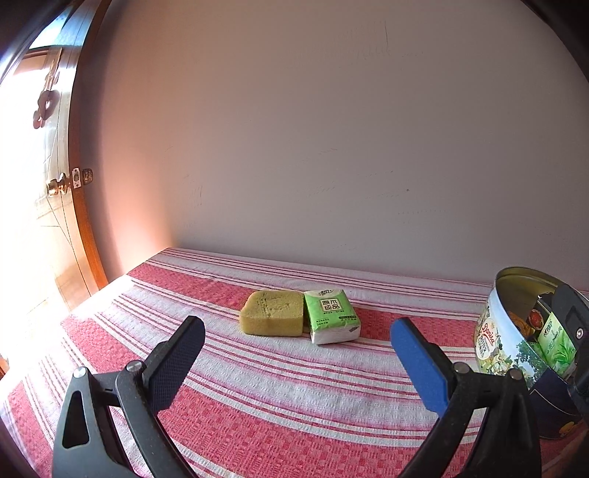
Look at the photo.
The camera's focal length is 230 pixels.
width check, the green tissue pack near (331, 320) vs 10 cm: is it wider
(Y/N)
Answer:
N.
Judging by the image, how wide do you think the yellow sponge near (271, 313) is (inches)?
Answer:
My estimate is 2.6 in.
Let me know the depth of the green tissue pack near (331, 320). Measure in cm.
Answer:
Approximately 21.0 cm.
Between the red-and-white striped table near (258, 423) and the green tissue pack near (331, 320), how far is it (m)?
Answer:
The distance is about 0.117 m.
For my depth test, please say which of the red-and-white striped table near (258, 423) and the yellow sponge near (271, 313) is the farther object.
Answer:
The yellow sponge is further.
